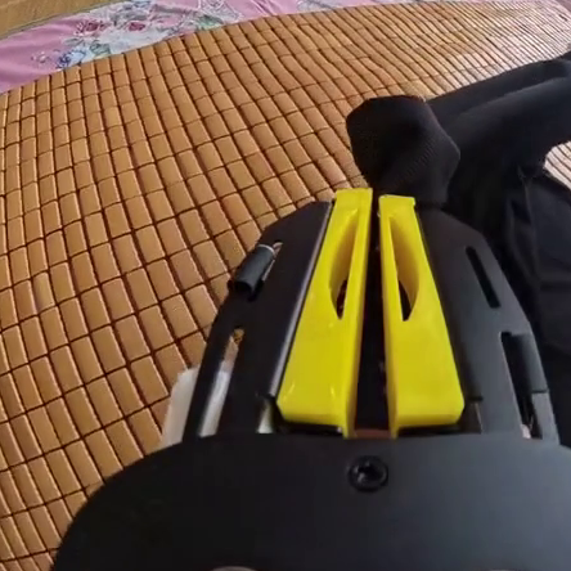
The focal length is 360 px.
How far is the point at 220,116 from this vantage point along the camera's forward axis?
43.3cm

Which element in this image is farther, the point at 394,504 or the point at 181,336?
the point at 181,336

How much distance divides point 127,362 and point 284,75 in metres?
0.415

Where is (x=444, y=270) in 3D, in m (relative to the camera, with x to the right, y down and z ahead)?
(0.039, -0.003, 0.084)

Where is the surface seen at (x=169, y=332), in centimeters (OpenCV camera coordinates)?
(-10.8, 4.6, 33.7)

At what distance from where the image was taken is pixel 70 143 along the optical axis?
0.408m

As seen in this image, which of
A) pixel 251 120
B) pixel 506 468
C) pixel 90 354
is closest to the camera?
pixel 506 468

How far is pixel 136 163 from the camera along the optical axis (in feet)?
1.312

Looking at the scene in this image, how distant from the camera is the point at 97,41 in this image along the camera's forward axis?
483mm

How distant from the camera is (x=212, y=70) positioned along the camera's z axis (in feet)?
1.525

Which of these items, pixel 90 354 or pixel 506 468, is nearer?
pixel 506 468

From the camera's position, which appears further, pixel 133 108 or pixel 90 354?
pixel 133 108

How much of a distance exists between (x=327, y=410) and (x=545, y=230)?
0.454m

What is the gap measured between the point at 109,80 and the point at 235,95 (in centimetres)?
19.7

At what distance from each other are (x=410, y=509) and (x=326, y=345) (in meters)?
0.038

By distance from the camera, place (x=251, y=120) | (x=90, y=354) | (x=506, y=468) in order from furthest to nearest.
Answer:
(x=251, y=120) → (x=90, y=354) → (x=506, y=468)

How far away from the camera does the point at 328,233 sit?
3.96 inches

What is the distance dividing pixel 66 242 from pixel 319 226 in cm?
35.7

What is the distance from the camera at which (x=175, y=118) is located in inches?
16.81

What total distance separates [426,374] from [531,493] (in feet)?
0.100

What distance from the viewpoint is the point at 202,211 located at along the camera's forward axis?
38.4 cm

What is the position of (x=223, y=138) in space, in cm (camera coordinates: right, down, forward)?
(-8.3, -17.4, 42.2)

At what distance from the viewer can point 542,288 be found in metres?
0.351
